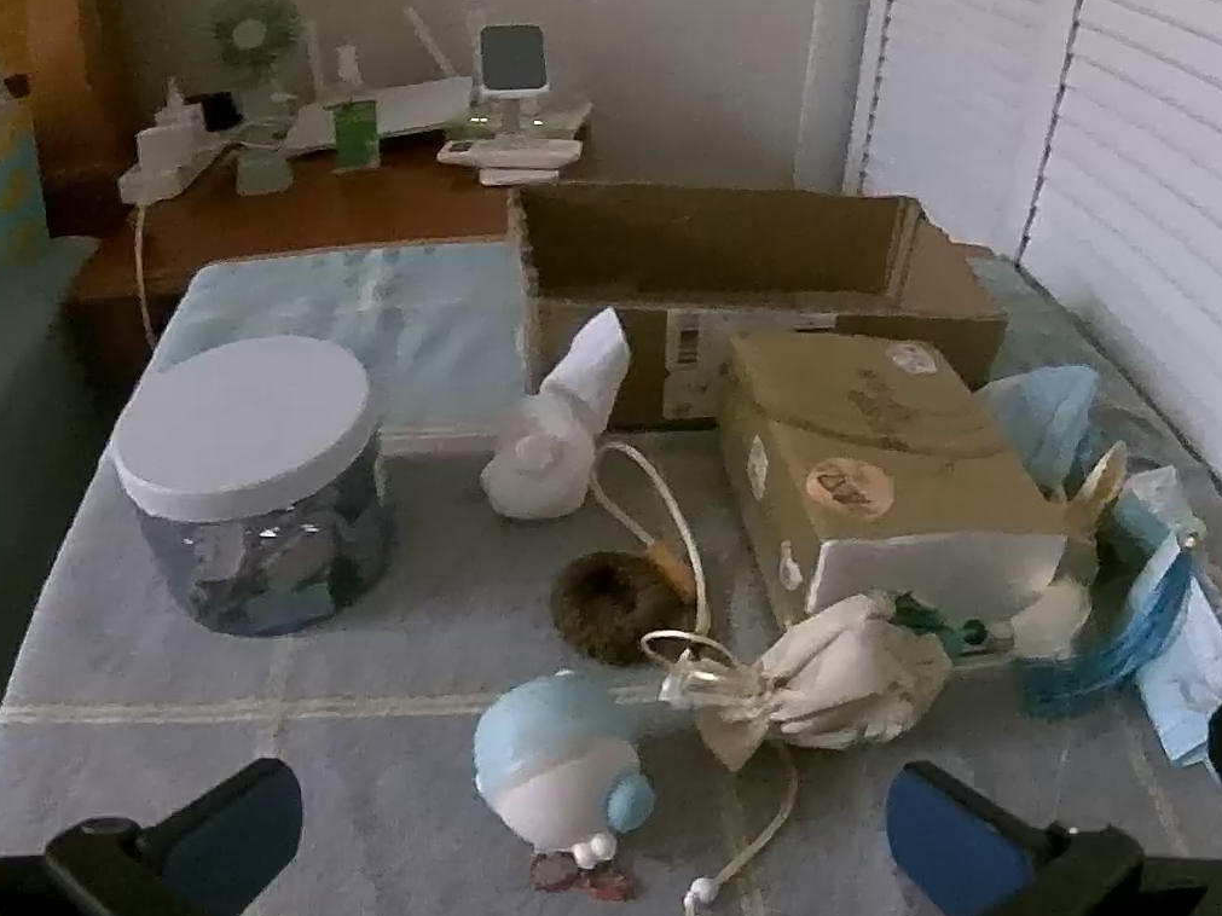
To start with the rightmost of the two items in the image, which should the arm pick up, the white-lidded jar or the blue-and-white plush toy? -> the blue-and-white plush toy
Suppose the gripper picks items starting from the bottom of the frame and working up. Which of the brown hair scrunchie or the blue-and-white plush toy does it pick second? -> the brown hair scrunchie
Which would leave less of the scene visible when the robot holds it up to its camera, the white-lidded jar or the blue-and-white plush toy? -> the white-lidded jar
Suppose a fan blew on the white-lidded jar from the side that faces the centre of the picture. Which way would it get pushed, left or right? -> left
